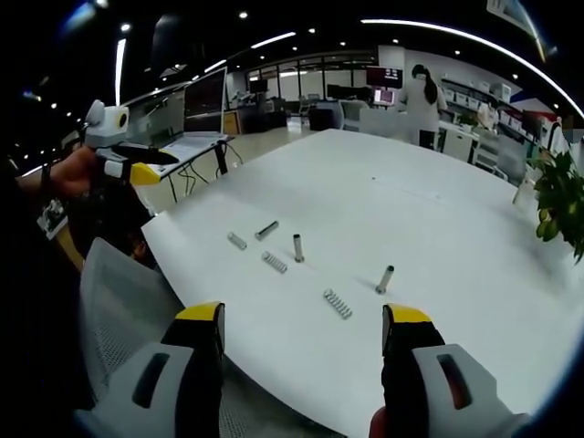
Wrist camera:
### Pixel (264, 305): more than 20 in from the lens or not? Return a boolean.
False

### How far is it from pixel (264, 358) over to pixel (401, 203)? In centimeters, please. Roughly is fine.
47 cm.

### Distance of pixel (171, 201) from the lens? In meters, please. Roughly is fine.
2.13 m.

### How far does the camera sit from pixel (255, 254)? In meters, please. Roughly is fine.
0.36 m.

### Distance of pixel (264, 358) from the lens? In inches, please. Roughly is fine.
8 in.

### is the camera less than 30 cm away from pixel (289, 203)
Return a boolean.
False

